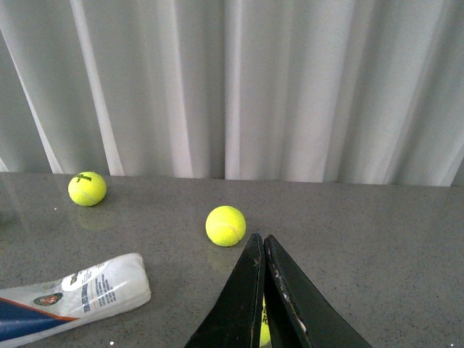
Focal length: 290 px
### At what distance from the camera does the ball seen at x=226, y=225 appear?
45.9 centimetres

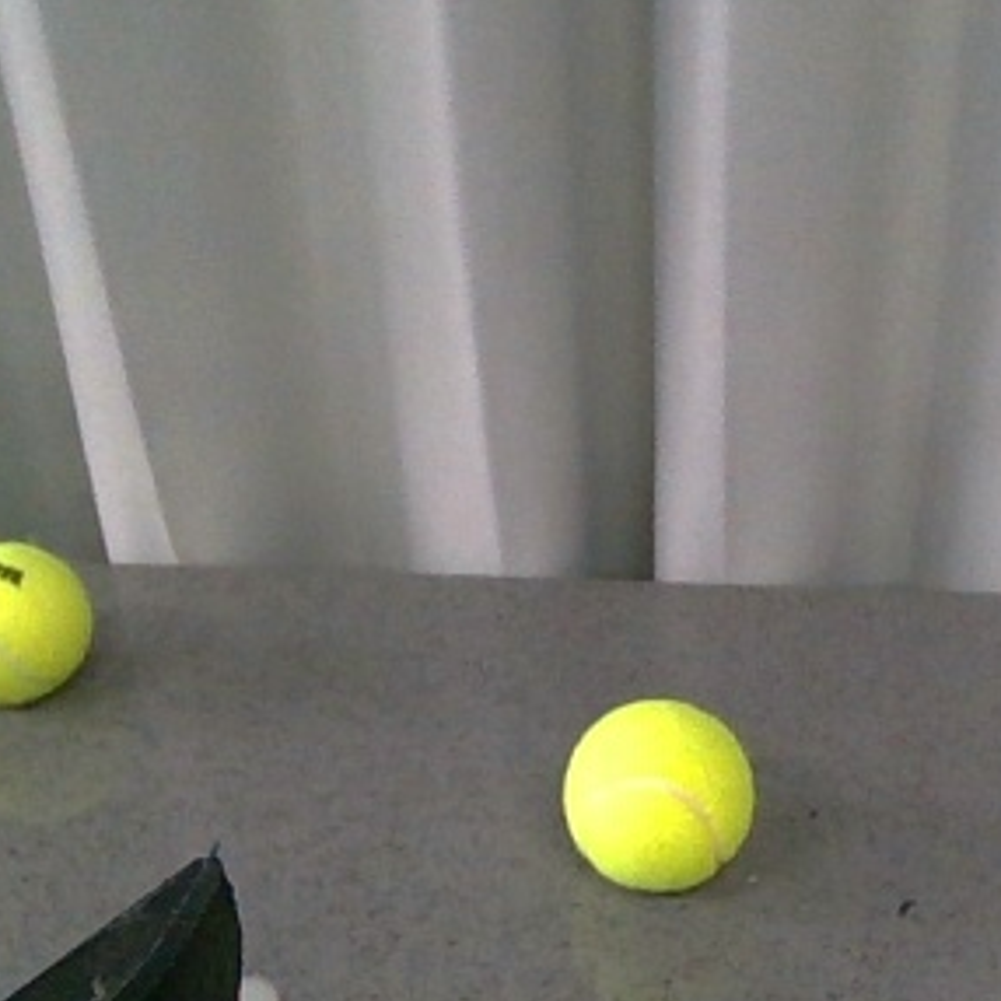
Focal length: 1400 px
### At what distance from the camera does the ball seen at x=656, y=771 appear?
47.1 centimetres

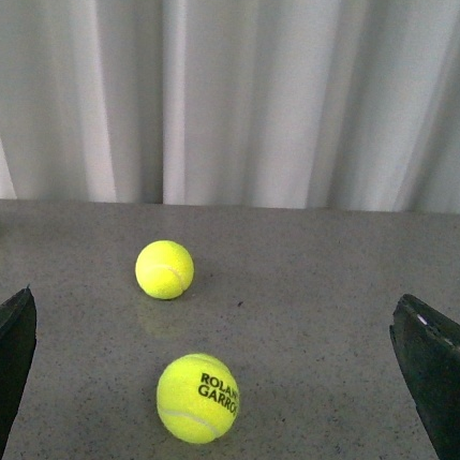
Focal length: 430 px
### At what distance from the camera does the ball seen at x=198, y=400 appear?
32.4 centimetres

